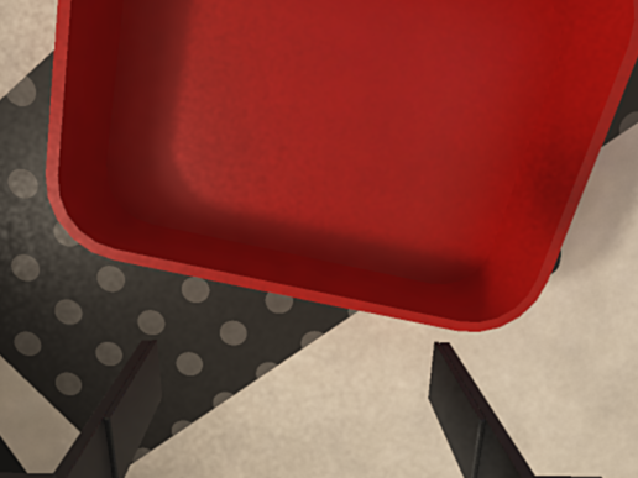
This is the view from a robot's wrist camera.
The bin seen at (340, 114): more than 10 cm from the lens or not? yep
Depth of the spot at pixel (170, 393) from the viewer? 35.7 cm
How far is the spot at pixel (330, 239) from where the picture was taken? 32.4 cm
